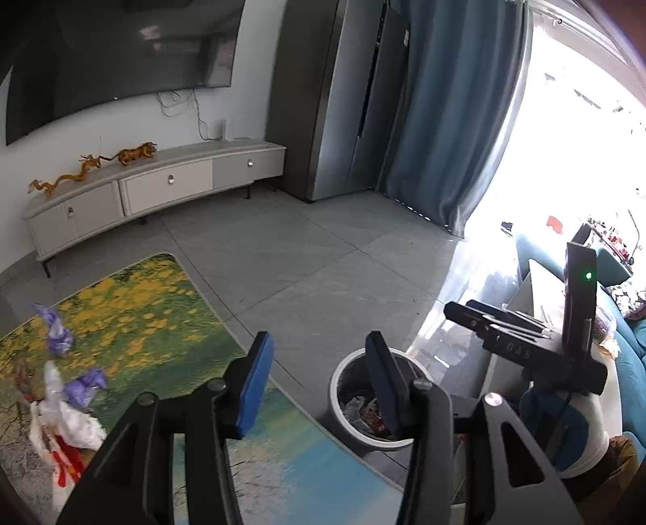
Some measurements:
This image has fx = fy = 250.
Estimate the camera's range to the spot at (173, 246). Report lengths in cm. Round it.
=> 114
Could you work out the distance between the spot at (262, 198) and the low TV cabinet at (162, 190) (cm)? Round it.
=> 76
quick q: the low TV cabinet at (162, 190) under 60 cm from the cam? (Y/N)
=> N
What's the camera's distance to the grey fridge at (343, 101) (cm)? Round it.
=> 136
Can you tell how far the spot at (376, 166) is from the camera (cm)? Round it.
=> 206
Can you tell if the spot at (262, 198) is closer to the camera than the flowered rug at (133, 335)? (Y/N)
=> N
